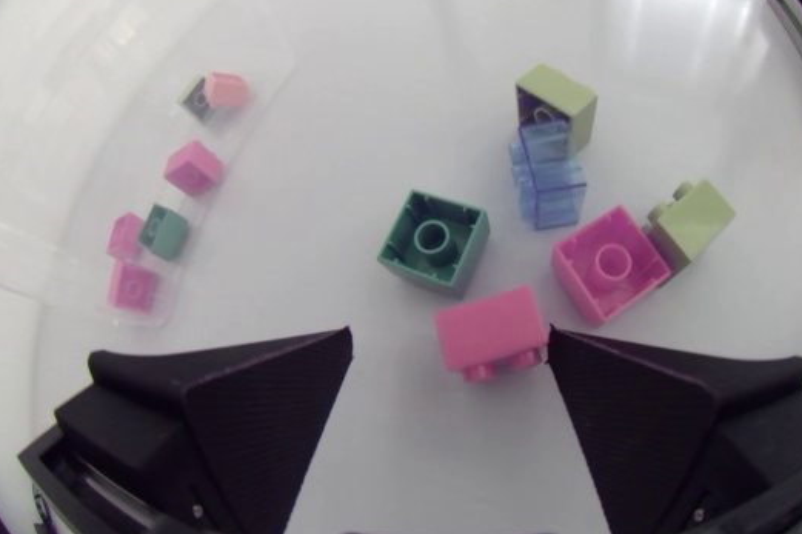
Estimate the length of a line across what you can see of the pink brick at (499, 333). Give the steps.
Actual size ≈ 3.2 cm
Opposite edges: (441, 351), (544, 321)
Apparent size = √((544 - 441)² + (351 - 321)²) = 107 px
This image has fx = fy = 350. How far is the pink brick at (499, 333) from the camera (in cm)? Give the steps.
Distance from the camera = focal length × actual size / apparent size = 350 × 3.2 / 107 = 10.5 cm
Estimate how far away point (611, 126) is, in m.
0.154
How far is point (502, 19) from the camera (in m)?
0.205
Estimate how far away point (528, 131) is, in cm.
12.5
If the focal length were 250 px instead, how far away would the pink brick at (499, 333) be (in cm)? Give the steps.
Distance from the camera = focal length × actual size / apparent size = 250 × 3.2 / 107 = 7.5 cm
